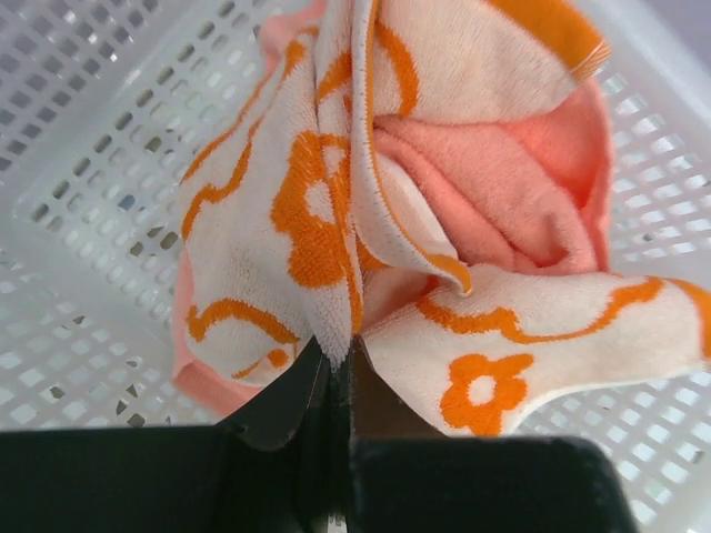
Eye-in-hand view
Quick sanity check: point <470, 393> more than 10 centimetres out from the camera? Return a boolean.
true
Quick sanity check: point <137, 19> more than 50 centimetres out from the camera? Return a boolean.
false
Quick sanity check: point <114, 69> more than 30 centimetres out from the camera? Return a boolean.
false
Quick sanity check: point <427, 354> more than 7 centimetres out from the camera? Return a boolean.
true
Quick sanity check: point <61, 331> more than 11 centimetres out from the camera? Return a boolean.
true
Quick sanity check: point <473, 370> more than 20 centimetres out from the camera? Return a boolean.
false
